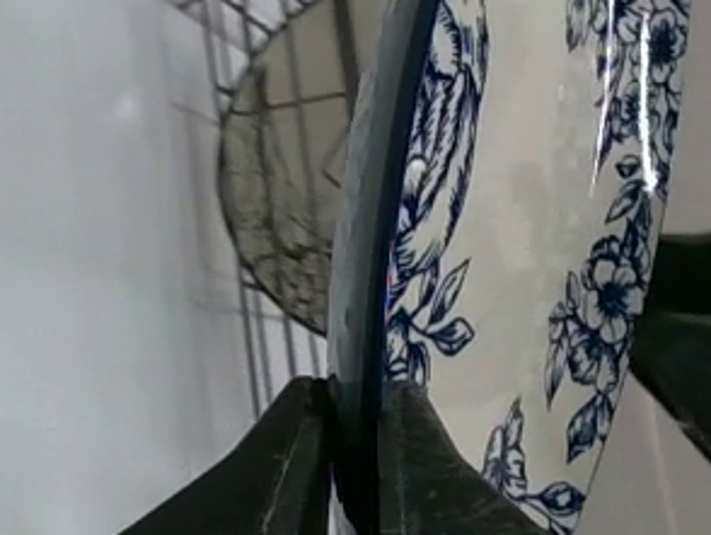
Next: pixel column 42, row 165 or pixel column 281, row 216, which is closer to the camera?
Pixel column 42, row 165.
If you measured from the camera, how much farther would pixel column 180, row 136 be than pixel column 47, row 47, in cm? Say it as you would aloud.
Nine centimetres.
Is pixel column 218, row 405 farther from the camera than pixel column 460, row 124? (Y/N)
Y.
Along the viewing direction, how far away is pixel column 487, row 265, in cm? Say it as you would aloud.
Nineteen centimetres.
